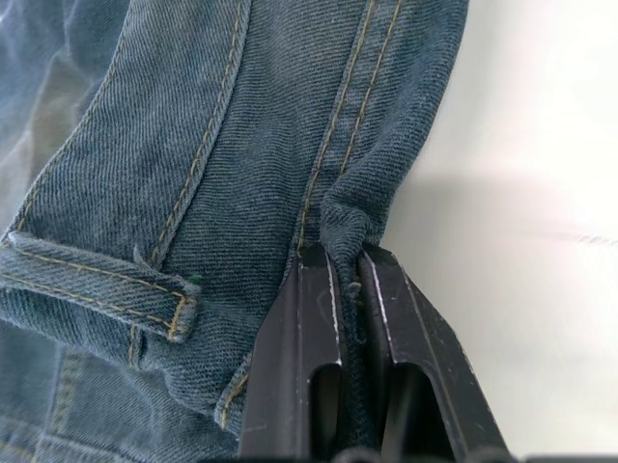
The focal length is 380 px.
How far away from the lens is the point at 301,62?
0.111 meters

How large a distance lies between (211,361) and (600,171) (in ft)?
0.329

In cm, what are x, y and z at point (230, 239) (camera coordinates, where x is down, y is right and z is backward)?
(0.2, -2.1, -10.1)

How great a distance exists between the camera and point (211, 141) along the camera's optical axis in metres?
0.111

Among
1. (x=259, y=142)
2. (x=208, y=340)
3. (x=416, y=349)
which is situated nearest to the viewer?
(x=416, y=349)

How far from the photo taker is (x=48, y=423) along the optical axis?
12.7 centimetres

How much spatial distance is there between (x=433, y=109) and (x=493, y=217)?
0.103 feet

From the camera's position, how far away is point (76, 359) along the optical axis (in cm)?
12.8

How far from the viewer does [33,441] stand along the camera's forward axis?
0.131 meters

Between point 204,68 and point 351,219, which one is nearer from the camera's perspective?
point 351,219

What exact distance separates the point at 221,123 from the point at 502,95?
0.078 m

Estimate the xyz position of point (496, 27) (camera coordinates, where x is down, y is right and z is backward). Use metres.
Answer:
(-0.055, 0.051, -0.102)

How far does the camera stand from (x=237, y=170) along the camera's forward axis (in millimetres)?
109

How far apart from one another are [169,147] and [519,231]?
0.316ft

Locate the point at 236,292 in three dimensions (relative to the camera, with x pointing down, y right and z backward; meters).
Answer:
(0.016, -0.018, -0.096)

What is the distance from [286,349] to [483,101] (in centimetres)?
8.2

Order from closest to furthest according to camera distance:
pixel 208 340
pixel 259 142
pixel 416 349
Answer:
1. pixel 416 349
2. pixel 208 340
3. pixel 259 142

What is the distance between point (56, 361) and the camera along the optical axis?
0.133 m

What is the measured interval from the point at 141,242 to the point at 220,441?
0.178 ft

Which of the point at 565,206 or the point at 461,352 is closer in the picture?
the point at 461,352

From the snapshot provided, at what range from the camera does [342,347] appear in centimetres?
6.0

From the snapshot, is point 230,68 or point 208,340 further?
point 230,68

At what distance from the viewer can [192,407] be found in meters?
0.085
